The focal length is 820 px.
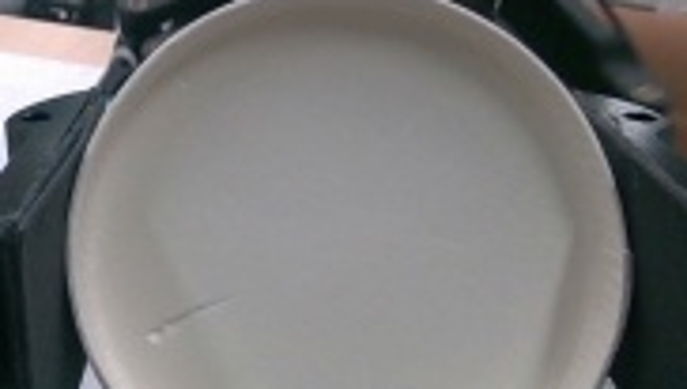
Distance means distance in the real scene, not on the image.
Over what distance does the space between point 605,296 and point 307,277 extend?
0.104 feet

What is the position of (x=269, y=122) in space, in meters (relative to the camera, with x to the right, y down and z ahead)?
(-0.009, -0.008, 0.092)

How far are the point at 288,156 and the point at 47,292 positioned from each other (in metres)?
0.030

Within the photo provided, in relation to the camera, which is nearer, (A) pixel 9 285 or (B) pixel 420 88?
(A) pixel 9 285

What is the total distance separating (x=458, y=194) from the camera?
0.093m

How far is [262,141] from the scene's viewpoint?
0.092 metres

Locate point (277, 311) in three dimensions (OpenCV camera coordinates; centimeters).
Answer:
(-0.7, 1.3, 9.0)

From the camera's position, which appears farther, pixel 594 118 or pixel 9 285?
pixel 594 118

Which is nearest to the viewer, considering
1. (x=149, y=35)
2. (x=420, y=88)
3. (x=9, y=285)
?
(x=9, y=285)

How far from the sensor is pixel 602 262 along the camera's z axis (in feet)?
0.301

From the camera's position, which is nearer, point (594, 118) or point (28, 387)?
point (28, 387)

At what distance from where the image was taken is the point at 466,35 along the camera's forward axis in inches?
3.68

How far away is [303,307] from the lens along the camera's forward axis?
0.090 metres

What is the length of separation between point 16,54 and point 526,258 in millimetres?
493

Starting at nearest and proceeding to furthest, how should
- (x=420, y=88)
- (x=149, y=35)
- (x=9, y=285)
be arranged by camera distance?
1. (x=9, y=285)
2. (x=420, y=88)
3. (x=149, y=35)

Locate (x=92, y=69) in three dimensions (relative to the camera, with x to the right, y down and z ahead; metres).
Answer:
(-0.164, -0.081, 0.517)

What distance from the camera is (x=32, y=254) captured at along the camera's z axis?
7.7 cm

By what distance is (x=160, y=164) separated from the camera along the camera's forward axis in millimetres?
90

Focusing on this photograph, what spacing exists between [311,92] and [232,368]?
32 mm

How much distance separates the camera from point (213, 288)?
0.089 meters

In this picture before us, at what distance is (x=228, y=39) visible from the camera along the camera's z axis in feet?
0.301
